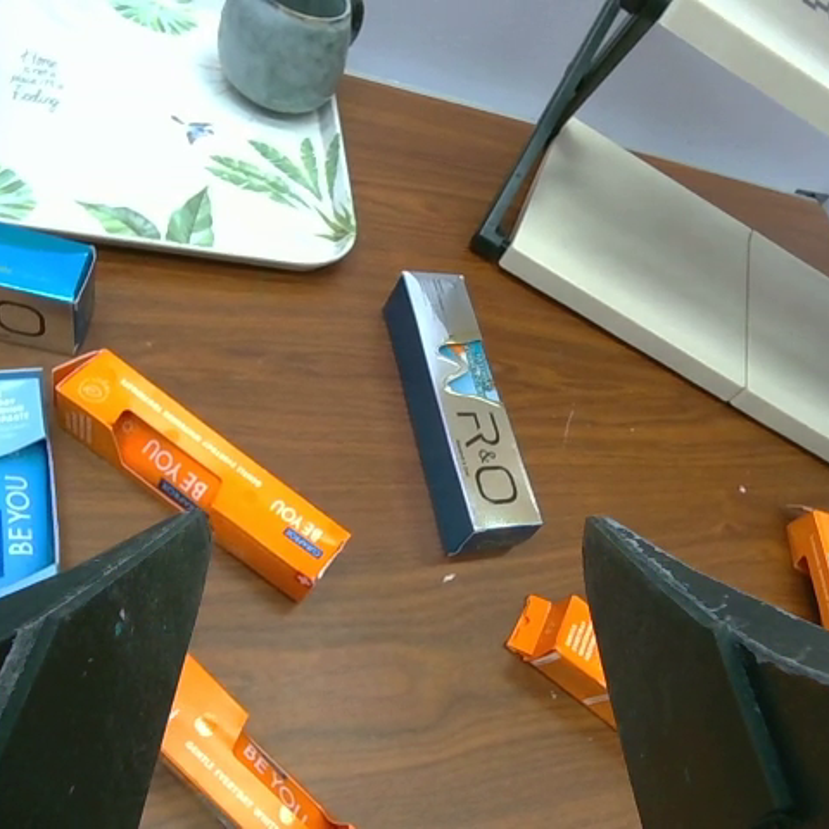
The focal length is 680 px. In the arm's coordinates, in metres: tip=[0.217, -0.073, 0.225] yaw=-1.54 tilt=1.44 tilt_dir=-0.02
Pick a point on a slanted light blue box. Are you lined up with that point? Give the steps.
Slanted light blue box: pixel (2, 474)
Going straight down, the gripper lands at: (242, 709)
Error right in the image ≈ -0.125 m
Error up in the image ≈ 0.087 m
Image right, in the arm's axes = (cos(yaw), sin(yaw)) = (cos(-1.54), sin(-1.54)) = (0.031, -1.000)
Image up, in the arm's axes = (-sin(yaw), cos(yaw)) = (1.000, 0.031)
Move = error right × image right + error up × image up = -0.125 × (0.031, -1.000) + 0.087 × (1.000, 0.031) = (0.083, 0.128) m
Goal = tip + move = (0.217, -0.073) + (0.083, 0.128) = (0.300, 0.055) m
Length of the move = √(0.083² + 0.128²) = 0.153 m
Lined up (within 0.02 m)? 0.153 ≥ 0.02, so no
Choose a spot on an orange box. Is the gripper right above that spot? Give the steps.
Orange box: pixel (106, 405)
Going straight down, the gripper lands at: (242, 709)
Error right in the image ≈ -0.091 m
Error up in the image ≈ 0.128 m
Image right, in the arm's axes = (cos(yaw), sin(yaw)) = (cos(-1.54), sin(-1.54)) = (0.031, -1.000)
Image up, in the arm's axes = (-sin(yaw), cos(yaw)) = (1.000, 0.031)
Move = error right × image right + error up × image up = -0.091 × (0.031, -1.000) + 0.128 × (1.000, 0.031) = (0.125, 0.095) m
Goal = tip + move = (0.217, -0.073) + (0.125, 0.095) = (0.342, 0.022) m
Length of the move = √(0.125² + 0.095²) = 0.157 m
Lined up (within 0.02 m)? 0.157 ≥ 0.02, so no
